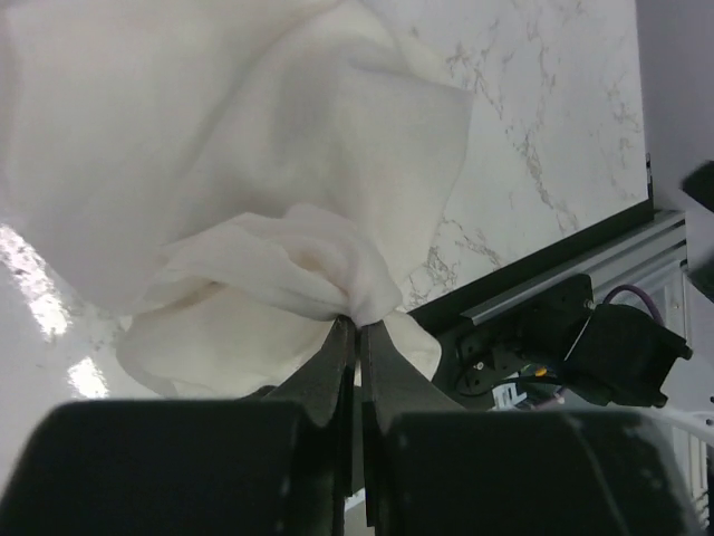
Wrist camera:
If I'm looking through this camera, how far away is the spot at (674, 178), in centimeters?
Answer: approximately 58.5 cm
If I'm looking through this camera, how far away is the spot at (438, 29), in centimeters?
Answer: approximately 38.9 cm
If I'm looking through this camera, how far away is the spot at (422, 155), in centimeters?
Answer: approximately 33.5 cm
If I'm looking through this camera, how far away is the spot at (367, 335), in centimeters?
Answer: approximately 12.0 cm
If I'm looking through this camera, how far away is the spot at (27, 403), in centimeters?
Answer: approximately 29.5 cm
